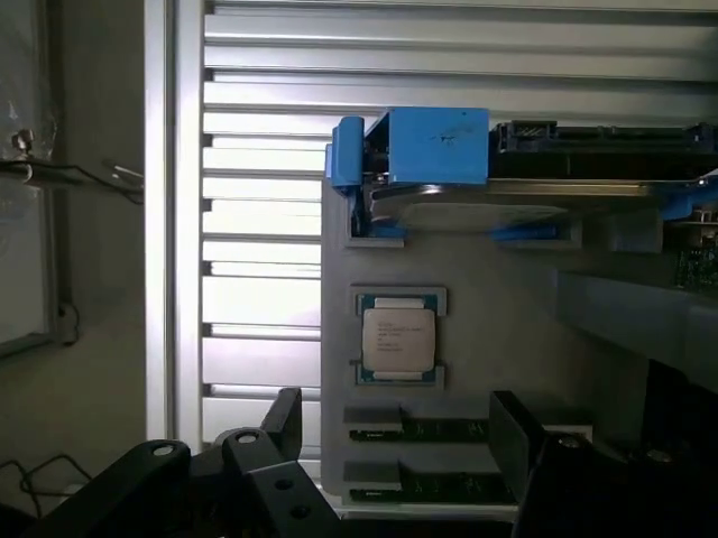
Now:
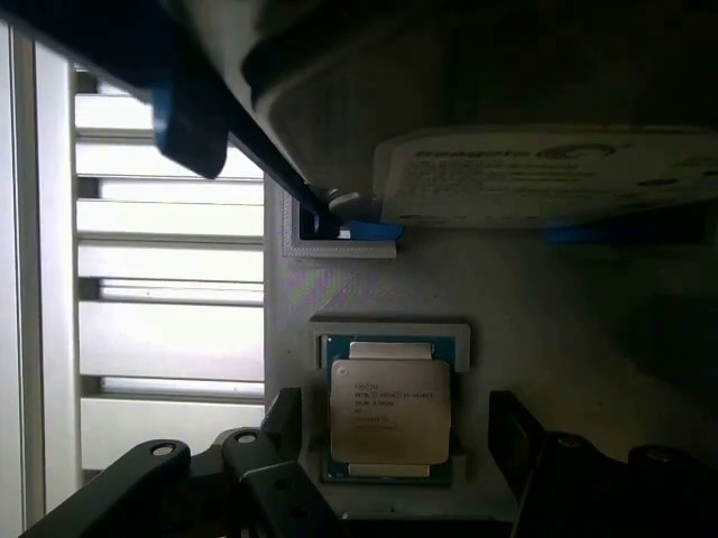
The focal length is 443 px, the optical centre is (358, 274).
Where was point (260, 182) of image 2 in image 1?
[319, 202]
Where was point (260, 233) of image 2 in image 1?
[318, 233]
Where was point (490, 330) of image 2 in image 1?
[459, 291]
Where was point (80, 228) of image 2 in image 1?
[204, 230]
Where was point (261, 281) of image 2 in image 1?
[318, 263]
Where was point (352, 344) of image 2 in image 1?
[376, 299]
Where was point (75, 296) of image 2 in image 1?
[200, 273]
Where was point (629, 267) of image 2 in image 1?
[543, 253]
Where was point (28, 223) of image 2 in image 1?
[171, 227]
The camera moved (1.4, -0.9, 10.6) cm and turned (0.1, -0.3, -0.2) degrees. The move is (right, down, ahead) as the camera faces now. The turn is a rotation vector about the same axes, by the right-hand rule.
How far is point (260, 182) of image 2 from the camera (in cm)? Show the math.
Same point in image 1: (319, 202)
Lens distortion: small
With the camera's turn undone = (319, 202) rotated by (-0.1, 0.3, 0.2) degrees = (322, 203)
Shift in x = 322 - 260 = 62 px
Pixels from centre = 322 - 358 = -36 px
Depth = (focal length × move right - pixels from centre × move ahead) / shift = (443 × 1.4 - (-36) × 10.6) / 62 = (620.2 - (-381.6)) / 62 = 1001.8 / 62 = 16.2 cm
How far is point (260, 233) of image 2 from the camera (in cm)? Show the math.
Same point in image 1: (318, 233)
Lens distortion: small
With the camera's turn undone = (318, 233) rotated by (-0.1, 0.3, 0.2) degrees = (320, 234)
Shift in x = 320 - 260 = 60 px
Pixels from centre = 320 - 358 = -38 px
Depth = (focal length × move right - pixels from centre × move ahead) / shift = (443 × 1.4 - (-38) × 10.6) / 60 = (620.2 - (-402.8)) / 60 = 1023 / 60 = 17.1 cm
